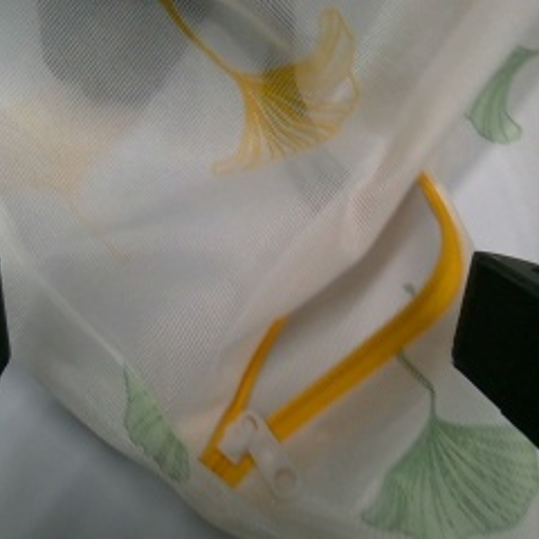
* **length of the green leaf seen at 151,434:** 0.021 m.
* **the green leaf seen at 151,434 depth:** 0.100 m.
